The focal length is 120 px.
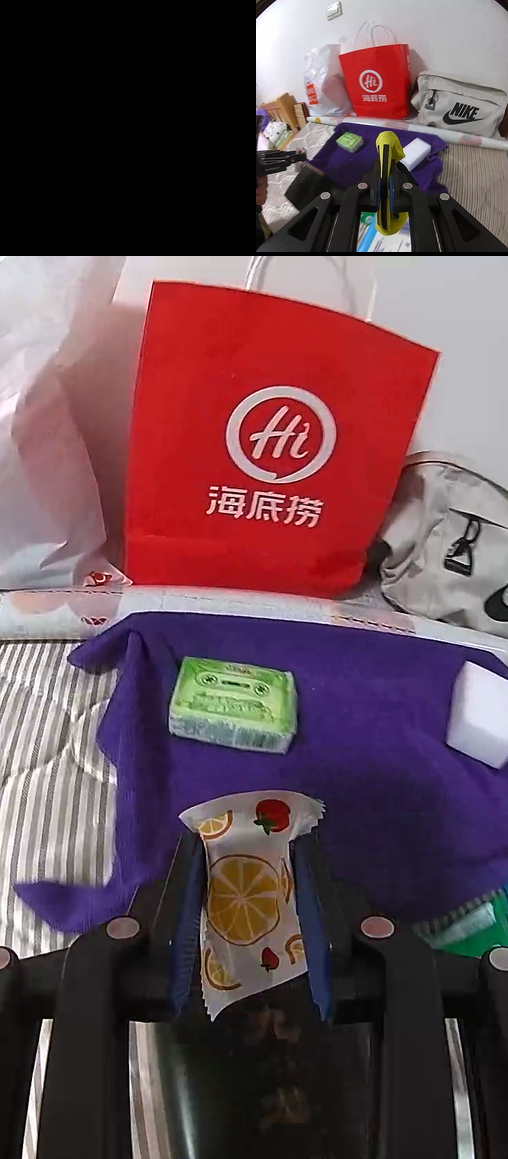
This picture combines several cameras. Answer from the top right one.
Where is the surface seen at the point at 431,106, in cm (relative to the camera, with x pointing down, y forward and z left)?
(-6.0, 34.3, -15.2)

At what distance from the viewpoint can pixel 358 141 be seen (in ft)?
1.17

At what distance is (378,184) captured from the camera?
0.247 feet

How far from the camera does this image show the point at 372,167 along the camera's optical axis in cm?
30.3

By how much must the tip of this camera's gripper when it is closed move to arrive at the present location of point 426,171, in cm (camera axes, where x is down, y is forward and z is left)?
(6.6, 13.0, -10.2)

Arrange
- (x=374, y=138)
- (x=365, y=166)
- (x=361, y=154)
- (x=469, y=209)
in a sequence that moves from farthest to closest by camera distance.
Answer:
(x=374, y=138) > (x=361, y=154) > (x=365, y=166) > (x=469, y=209)

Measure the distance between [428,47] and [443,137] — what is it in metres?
0.32

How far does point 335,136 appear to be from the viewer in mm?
385

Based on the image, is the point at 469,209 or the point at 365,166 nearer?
the point at 469,209

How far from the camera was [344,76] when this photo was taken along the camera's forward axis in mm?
411

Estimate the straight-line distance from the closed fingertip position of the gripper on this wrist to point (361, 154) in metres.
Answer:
0.23

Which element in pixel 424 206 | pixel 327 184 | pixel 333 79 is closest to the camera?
pixel 424 206

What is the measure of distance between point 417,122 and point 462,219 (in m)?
0.41

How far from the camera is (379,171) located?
92 mm

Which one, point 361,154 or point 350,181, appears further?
point 361,154

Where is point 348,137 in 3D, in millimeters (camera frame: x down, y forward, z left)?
(35, 368, 104)

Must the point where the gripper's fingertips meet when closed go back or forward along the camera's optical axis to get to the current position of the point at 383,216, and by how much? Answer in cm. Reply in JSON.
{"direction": "back", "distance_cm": 5.4}

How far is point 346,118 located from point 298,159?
0.27m

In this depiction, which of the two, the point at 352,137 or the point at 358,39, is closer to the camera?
the point at 352,137

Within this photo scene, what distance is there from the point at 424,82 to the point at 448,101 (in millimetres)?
99

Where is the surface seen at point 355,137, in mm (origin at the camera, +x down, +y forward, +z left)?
(34, 365, 82)

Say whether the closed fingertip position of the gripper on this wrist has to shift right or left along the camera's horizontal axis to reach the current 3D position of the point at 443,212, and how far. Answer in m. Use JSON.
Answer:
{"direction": "right", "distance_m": 0.028}

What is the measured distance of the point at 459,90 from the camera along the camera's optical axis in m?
0.29

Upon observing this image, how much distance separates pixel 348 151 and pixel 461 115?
1.174 feet

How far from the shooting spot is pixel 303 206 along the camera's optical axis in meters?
0.17

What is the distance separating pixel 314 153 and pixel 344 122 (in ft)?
0.54

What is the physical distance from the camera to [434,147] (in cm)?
28.6
